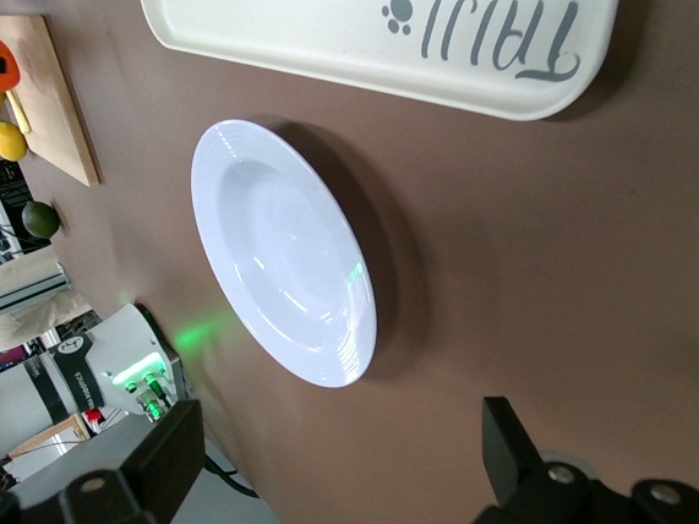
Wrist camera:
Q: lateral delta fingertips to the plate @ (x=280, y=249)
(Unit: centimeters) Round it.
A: From here, 7 centimeters to the left.
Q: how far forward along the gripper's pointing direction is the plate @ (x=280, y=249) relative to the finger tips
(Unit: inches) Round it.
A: Estimated 9 inches.
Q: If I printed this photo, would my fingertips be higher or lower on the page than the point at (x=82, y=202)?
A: In the photo, the fingertips appear lower than the point at (x=82, y=202).
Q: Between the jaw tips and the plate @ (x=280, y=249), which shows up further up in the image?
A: The plate @ (x=280, y=249) is further up in the image.
